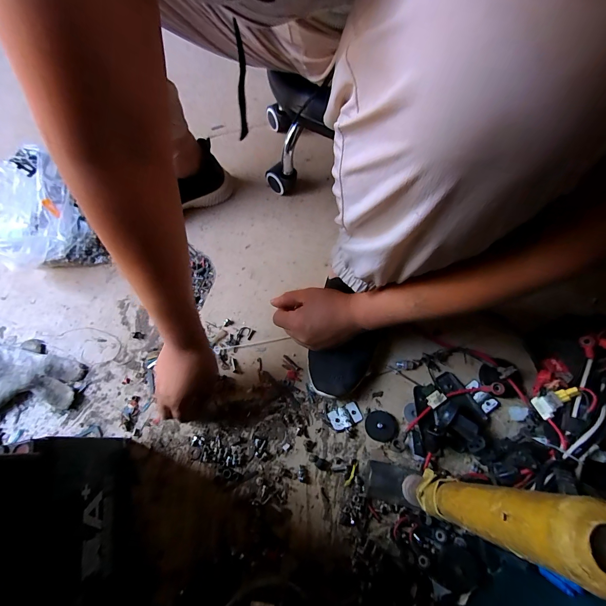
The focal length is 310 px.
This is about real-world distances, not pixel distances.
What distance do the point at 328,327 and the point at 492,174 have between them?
0.926 ft

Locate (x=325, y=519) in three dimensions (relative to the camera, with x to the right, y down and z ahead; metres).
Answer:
(0.030, 0.280, 0.402)

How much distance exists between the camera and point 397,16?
0.114 metres

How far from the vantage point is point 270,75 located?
0.495 meters

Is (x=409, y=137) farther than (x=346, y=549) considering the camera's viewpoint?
No

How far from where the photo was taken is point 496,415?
44.9 centimetres

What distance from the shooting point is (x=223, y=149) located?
71.0 centimetres

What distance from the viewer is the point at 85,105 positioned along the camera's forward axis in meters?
0.201

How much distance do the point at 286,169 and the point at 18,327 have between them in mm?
521

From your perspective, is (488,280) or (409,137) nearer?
(409,137)

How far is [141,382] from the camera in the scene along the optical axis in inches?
18.51

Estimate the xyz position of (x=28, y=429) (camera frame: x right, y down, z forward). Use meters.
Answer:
(-0.392, 0.180, 0.444)

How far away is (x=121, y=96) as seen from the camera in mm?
210

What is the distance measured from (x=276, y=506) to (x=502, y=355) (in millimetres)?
433

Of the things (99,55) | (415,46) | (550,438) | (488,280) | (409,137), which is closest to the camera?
(415,46)

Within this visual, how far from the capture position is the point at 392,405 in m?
0.458

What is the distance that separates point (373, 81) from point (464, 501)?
0.829 ft

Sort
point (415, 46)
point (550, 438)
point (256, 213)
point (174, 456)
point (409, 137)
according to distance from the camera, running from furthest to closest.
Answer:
point (256, 213), point (174, 456), point (550, 438), point (409, 137), point (415, 46)

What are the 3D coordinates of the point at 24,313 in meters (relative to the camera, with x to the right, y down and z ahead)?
(-0.463, 0.017, 0.516)

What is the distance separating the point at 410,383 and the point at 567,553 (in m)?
0.358

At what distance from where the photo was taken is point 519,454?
1.199 feet

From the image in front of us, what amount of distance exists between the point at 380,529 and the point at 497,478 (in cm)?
15.7

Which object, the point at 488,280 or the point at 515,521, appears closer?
the point at 515,521
